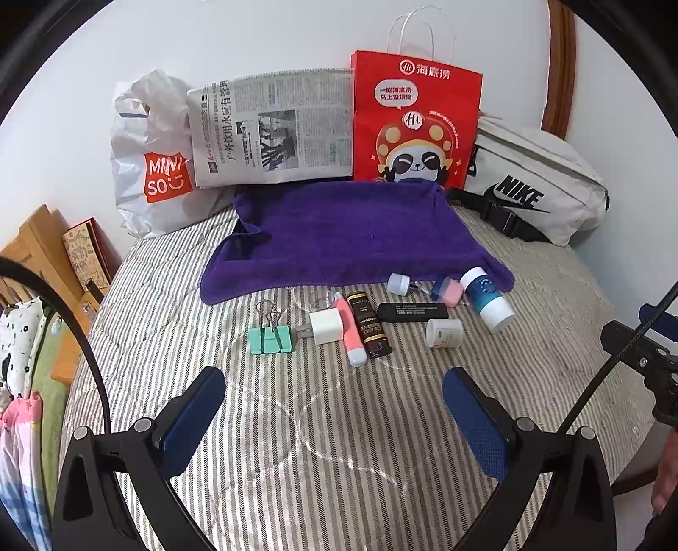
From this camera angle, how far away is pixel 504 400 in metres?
0.20

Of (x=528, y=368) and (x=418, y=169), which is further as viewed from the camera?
(x=418, y=169)

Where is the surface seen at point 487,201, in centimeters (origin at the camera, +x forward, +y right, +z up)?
(39.6, 28.4, 17.1)

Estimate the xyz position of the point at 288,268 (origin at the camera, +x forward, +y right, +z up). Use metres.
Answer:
(0.290, -0.051, 0.029)

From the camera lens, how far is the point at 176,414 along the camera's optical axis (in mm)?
68

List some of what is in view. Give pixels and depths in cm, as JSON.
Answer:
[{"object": "red paper bag", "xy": [415, 123], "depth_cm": 35.7}, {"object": "white charger plug", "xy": [325, 326], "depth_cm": 24.2}, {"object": "blue-and-white bottle", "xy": [487, 299], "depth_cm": 25.1}, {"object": "dark lighter", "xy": [368, 331], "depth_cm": 25.4}, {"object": "white Miniso bag", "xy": [148, 161], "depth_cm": 29.8}, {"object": "small white jar", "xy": [444, 333], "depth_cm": 23.1}]

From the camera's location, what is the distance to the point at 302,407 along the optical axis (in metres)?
0.21

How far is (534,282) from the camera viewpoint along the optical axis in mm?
310

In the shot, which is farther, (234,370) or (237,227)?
(237,227)

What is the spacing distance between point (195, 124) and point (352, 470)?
0.47 metres

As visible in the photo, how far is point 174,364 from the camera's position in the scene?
0.23m

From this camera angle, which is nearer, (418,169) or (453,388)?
(453,388)

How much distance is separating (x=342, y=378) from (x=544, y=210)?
471 mm

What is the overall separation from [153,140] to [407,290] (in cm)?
38.8

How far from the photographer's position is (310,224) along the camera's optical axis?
0.39m

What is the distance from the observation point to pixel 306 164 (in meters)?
0.40

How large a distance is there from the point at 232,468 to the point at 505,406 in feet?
0.84

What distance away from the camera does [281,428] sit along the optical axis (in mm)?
196
